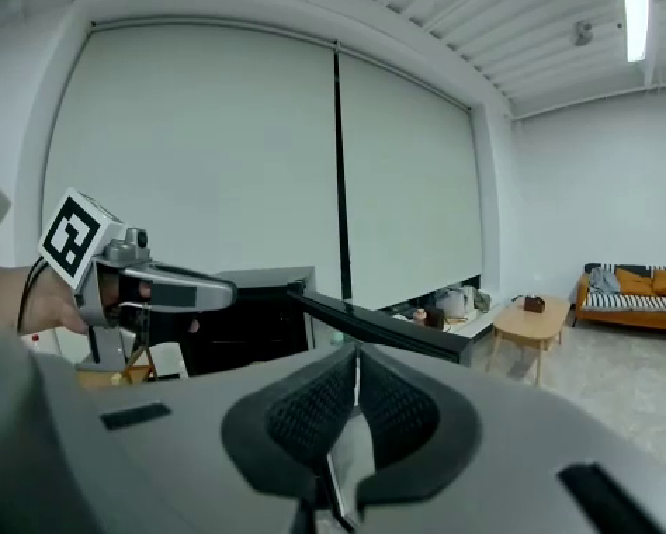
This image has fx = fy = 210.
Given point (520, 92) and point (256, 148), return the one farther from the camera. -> Point (520, 92).
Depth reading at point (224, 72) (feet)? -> 2.9 ft.
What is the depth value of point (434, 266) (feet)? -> 5.7 ft.
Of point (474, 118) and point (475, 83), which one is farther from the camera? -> Point (474, 118).
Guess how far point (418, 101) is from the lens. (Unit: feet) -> 4.9 ft.
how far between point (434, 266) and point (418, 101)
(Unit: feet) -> 5.0 ft.
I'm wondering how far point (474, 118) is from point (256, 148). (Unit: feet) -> 8.1 ft.
